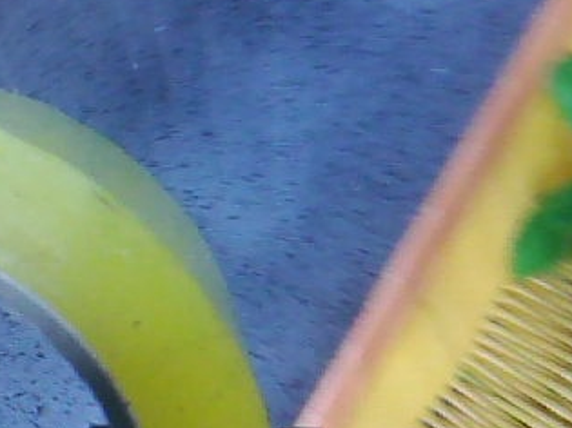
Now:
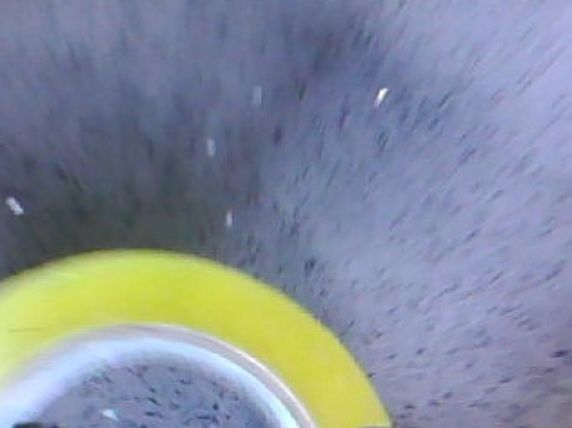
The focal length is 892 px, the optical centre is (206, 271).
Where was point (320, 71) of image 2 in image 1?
out of view
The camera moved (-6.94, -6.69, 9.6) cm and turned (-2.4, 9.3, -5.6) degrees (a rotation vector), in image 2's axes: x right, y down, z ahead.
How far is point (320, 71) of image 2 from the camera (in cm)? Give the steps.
Same point in image 1: out of view, so can't triangulate
Estimated depth ≈ 24.1 cm
